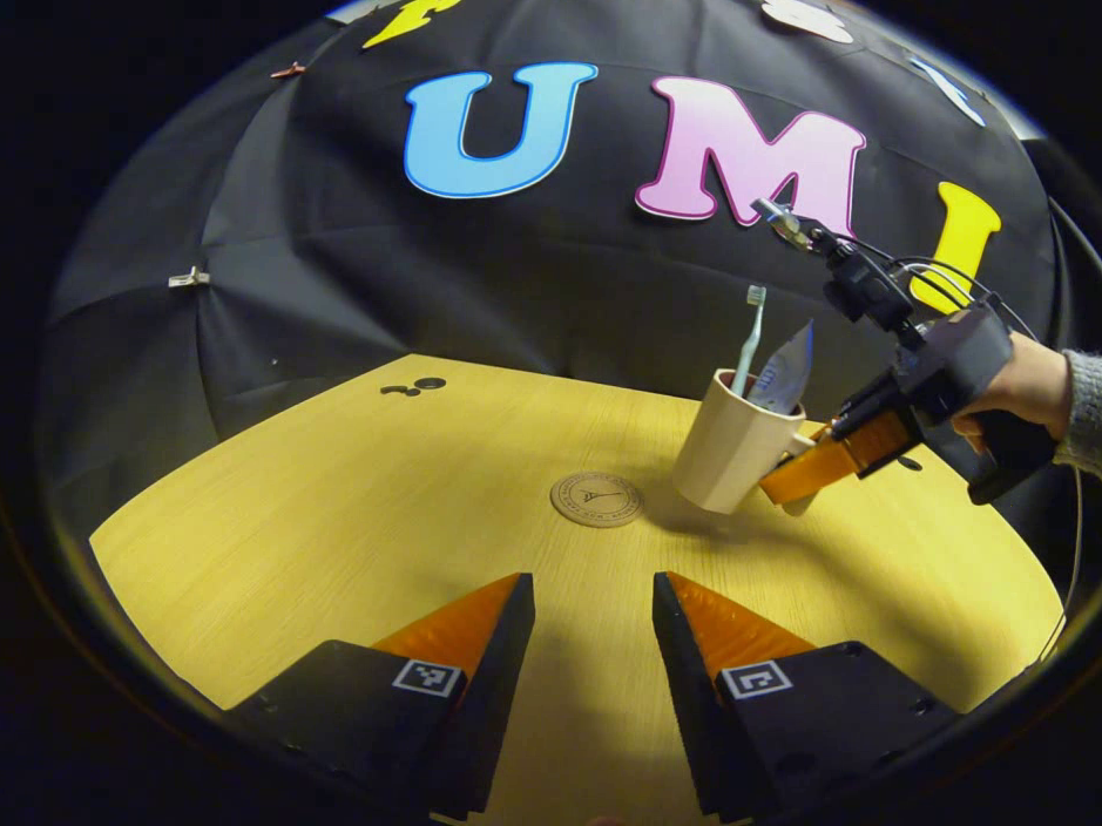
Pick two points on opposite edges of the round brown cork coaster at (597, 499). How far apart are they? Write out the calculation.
Physical span ≈ 9.2 cm
Edges: (551, 499), (642, 499)
Apparent span = 642 - 551 = 91 px
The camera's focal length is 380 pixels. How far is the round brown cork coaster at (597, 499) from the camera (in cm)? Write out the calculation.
Depth = focal length × physical span / apparent span = 380 × 9.2 / 91 = 38.4 cm
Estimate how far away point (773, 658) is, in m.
0.078
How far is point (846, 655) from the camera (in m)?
0.065
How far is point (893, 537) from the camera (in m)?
0.312
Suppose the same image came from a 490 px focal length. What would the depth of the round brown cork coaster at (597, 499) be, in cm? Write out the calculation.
Depth = focal length × physical span / apparent span = 490 × 9.2 / 91 = 49.5 cm
